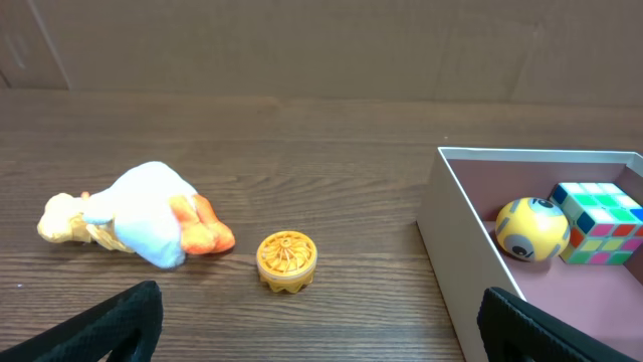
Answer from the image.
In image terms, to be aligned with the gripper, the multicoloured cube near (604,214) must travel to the left.
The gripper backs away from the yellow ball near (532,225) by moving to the left.
